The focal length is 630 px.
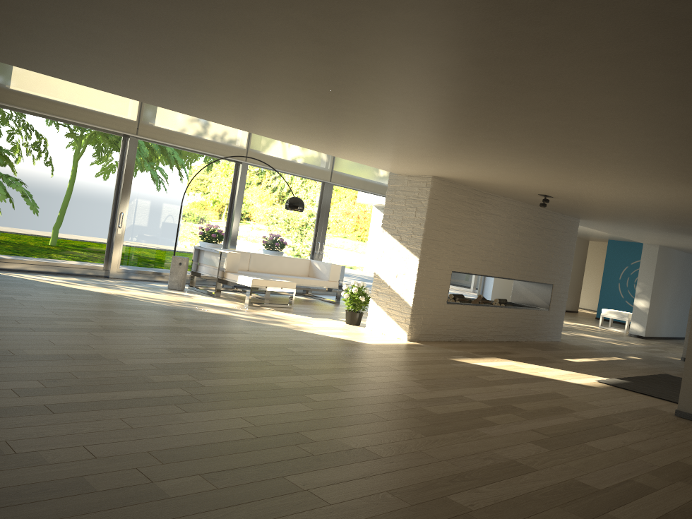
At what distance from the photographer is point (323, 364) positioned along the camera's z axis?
523 centimetres

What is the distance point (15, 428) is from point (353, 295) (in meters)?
5.38

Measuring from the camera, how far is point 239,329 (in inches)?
250

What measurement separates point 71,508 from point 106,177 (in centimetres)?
755

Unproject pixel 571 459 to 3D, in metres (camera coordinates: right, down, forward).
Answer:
(1.29, 1.14, 3.57)

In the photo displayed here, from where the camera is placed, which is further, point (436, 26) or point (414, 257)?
point (414, 257)

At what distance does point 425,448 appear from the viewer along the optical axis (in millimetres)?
3362

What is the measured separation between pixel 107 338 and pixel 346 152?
2994 mm

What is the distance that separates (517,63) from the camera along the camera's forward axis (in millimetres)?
2847

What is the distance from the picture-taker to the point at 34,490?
7.27ft

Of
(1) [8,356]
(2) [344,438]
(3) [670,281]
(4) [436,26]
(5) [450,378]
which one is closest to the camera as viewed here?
(4) [436,26]

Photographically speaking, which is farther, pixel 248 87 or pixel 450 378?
pixel 450 378

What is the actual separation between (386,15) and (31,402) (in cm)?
251

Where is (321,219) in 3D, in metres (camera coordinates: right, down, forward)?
(-0.45, -0.74, 11.53)

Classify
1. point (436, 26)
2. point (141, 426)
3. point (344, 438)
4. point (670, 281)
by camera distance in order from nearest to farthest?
point (436, 26) → point (141, 426) → point (344, 438) → point (670, 281)

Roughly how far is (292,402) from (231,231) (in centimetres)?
669

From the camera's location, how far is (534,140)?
4.44 meters

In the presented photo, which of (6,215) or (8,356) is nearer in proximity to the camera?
(8,356)

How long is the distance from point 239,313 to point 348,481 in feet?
16.3

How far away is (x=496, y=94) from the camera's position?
3423mm

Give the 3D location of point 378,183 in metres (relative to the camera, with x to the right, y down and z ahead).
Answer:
(0.64, -1.50, 12.39)

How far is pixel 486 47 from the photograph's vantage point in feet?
8.85

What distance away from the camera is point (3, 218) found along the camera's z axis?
8134mm
